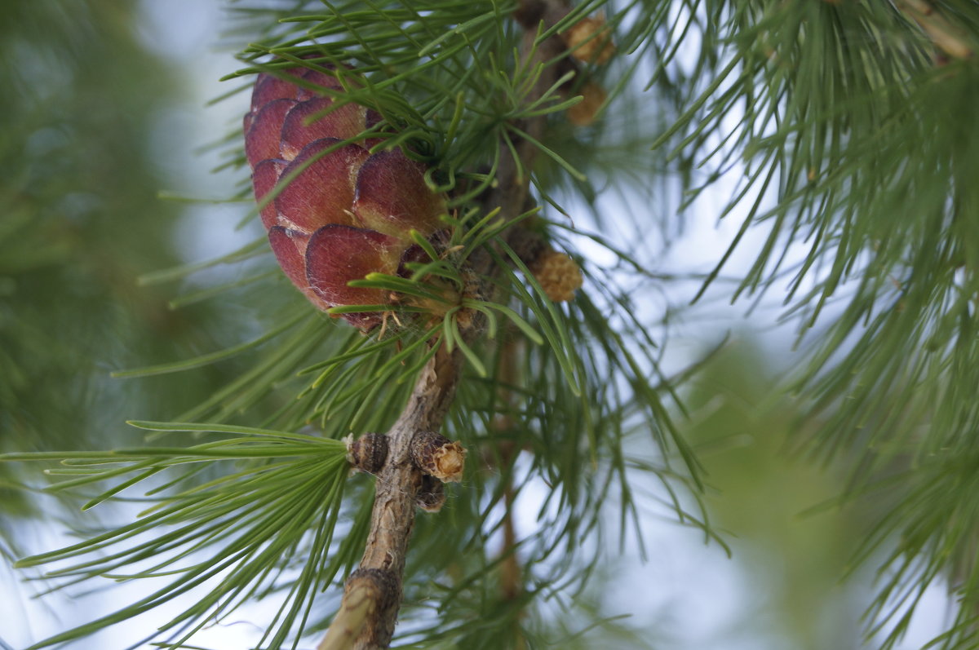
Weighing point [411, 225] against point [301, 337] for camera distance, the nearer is point [411, 225].
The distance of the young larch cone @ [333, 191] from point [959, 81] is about 61 millimeters.
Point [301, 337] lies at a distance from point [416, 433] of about 32 millimeters.
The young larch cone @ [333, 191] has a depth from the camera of 118 millimeters.
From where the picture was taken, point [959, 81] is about 110 millimeters away.
